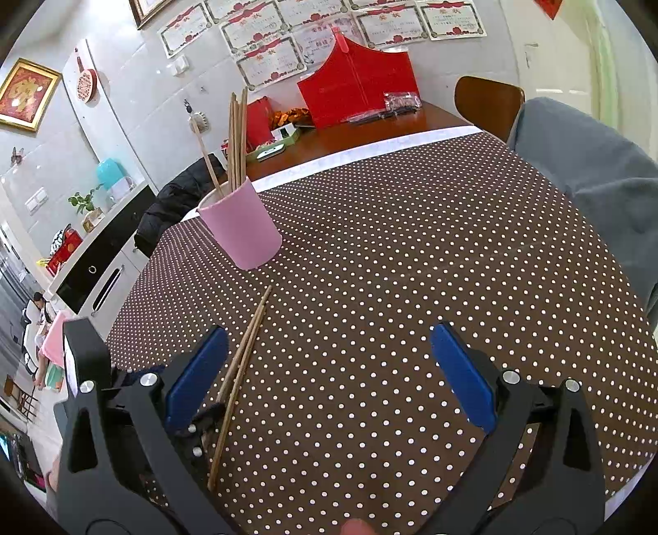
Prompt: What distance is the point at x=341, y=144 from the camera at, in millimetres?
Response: About 625 millimetres.

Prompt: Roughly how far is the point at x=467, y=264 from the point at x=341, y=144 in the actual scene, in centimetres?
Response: It comes to 51.2 centimetres.

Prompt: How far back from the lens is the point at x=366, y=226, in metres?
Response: Looks like 0.322 metres.

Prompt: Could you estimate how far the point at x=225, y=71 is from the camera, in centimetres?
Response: It's 84.5 centimetres away.

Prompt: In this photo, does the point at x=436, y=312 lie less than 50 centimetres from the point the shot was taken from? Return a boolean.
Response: True

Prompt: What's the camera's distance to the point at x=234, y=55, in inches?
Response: The point at x=234, y=55 sits about 31.4 inches away.

